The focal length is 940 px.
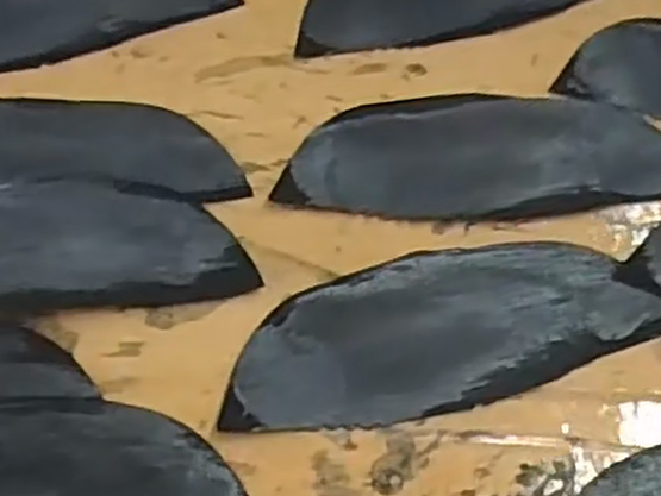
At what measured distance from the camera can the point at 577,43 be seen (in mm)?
343

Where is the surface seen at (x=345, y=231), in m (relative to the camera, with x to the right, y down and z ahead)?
(0.005, -0.005, 0.299)

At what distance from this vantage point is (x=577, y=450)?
266 millimetres

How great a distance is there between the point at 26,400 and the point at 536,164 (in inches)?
6.97

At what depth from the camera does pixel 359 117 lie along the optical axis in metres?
0.324

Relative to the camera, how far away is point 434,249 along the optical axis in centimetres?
29.8

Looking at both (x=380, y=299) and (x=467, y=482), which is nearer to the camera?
(x=467, y=482)

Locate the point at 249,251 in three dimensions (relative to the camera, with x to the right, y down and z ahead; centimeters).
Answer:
(-2.5, 0.1, 29.2)

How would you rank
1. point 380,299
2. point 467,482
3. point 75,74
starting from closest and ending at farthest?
point 467,482, point 380,299, point 75,74

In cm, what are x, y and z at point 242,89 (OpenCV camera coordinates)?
(-3.0, -5.4, 32.7)

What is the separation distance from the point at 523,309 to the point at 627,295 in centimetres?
3.3

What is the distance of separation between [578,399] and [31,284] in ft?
0.537

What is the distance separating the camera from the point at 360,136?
0.319 meters

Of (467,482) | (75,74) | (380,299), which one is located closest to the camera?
(467,482)

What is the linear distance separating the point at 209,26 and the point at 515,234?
13.3 cm

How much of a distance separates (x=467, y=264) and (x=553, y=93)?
3.08 inches

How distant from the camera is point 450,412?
27.1 centimetres

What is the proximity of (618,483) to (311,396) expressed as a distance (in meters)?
0.089

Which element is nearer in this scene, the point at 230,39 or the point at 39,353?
the point at 39,353

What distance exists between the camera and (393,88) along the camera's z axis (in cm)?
33.2

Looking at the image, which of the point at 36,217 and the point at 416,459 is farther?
the point at 36,217

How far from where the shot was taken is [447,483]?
26.0 cm

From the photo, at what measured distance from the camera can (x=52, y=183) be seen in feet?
0.970
